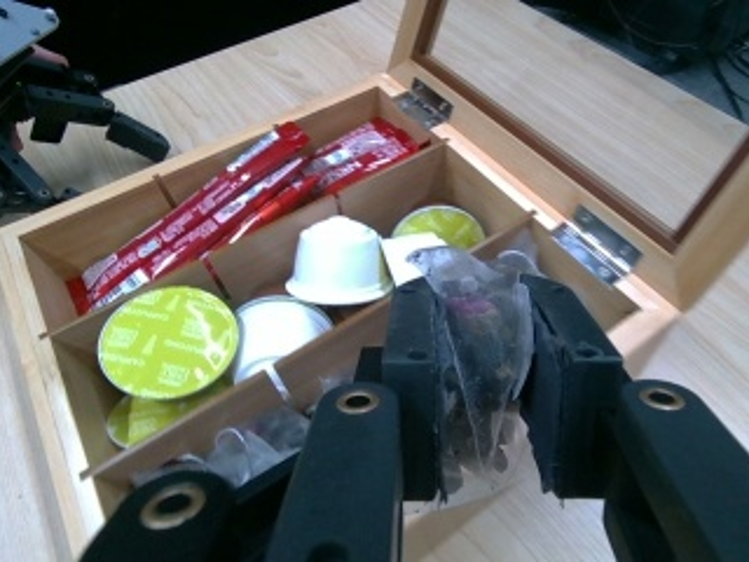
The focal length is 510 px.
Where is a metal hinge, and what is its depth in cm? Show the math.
Position in the image: (591, 242)
Opposite edges: (567, 223), (628, 272)
Size in pixels = √((628 - 567)² + (272 - 223)²) = 78 px
Real size ≈ 3.6 cm
Distance from the camera = focal length · real size / size in pixels = 510 · 3.6 / 78 = 23.5 cm
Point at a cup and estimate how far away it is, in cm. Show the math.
Position in the image: (340, 275)
Opposite edges: (333, 306), (356, 222)
Size in pixels = √((356 - 333)² + (306 - 222)²) = 87 px
Real size ≈ 4.2 cm
Distance from the camera = focal length · real size / size in pixels = 510 · 4.2 / 87 = 24.6 cm
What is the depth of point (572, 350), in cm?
8.0
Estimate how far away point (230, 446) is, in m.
0.20
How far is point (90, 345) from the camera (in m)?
0.22
